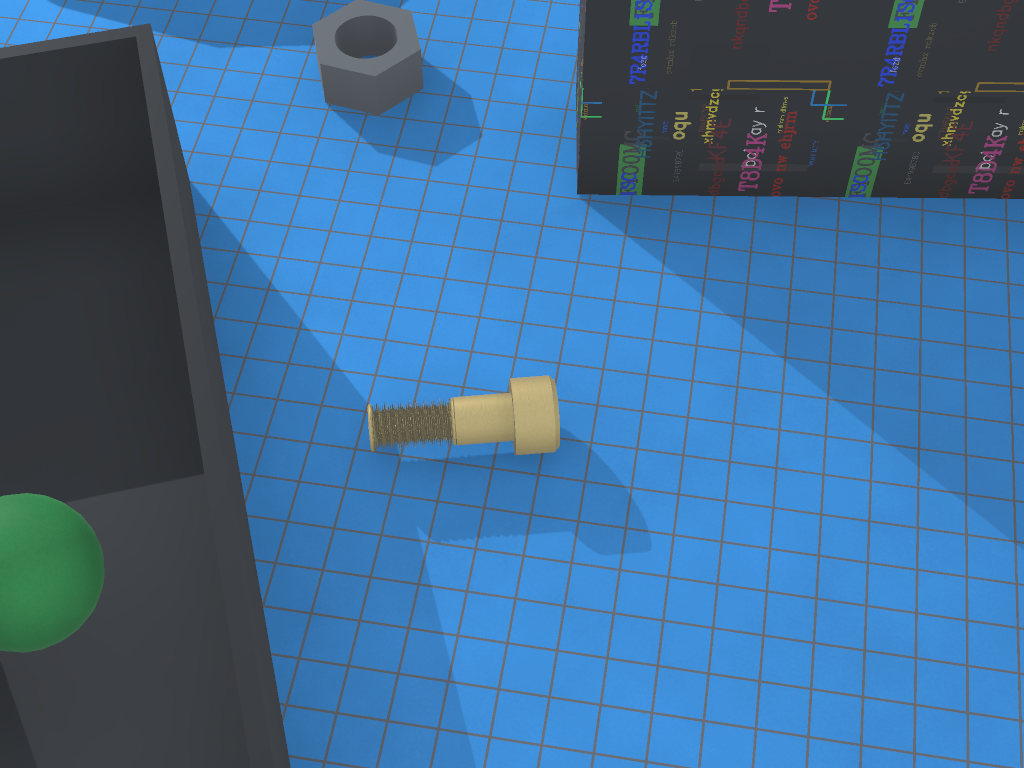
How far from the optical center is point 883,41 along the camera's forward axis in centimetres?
50.3

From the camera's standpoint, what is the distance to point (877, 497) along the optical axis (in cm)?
48.9

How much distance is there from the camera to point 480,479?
49.4 centimetres

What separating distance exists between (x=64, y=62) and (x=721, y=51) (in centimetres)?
21.7

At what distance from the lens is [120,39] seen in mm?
505

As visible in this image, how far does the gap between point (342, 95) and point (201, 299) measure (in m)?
0.14

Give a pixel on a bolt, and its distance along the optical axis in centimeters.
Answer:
(477, 419), 48.4 centimeters

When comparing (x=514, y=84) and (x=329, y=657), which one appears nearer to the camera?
(x=329, y=657)

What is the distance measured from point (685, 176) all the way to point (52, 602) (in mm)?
274

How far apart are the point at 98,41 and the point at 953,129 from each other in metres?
0.29

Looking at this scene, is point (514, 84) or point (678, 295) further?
point (514, 84)

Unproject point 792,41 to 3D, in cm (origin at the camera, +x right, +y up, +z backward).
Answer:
(9.2, 11.2, -50.3)

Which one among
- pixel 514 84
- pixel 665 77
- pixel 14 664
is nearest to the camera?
pixel 14 664

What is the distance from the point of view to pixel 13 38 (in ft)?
2.02

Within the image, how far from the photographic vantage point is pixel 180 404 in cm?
50.7

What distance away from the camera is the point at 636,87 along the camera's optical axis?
1.709 feet

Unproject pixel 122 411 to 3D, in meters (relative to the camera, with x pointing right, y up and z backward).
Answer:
(-0.128, -0.009, -0.506)

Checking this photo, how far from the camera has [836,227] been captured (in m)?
0.56
